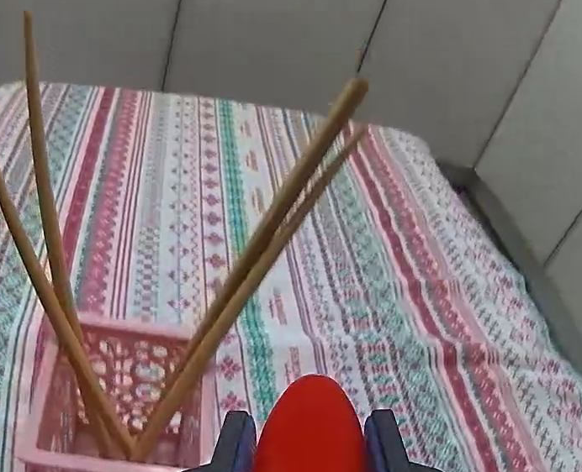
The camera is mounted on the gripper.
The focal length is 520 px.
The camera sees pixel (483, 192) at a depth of 1.292 meters.
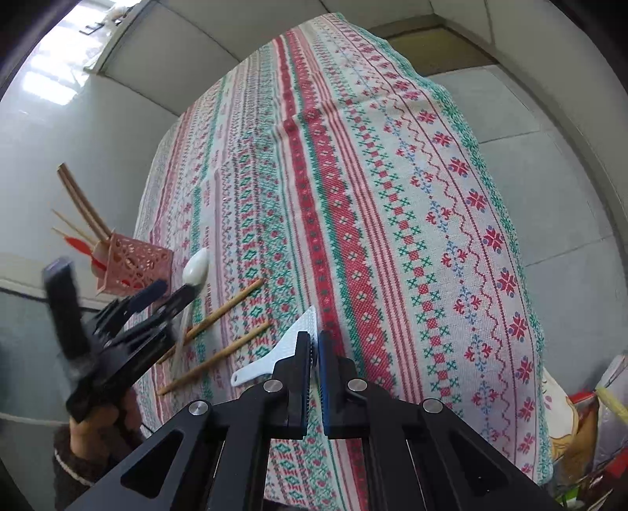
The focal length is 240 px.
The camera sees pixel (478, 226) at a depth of 0.128 meters.
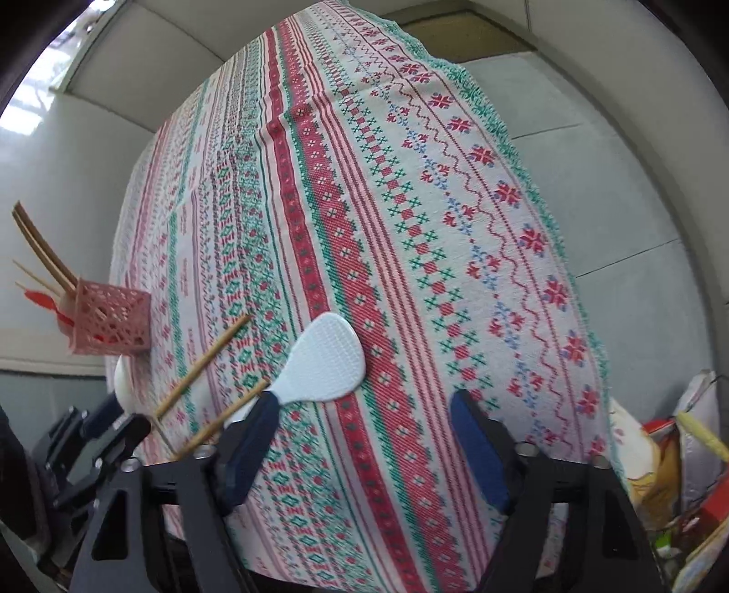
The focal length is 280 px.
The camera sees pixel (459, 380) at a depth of 0.130 meters.
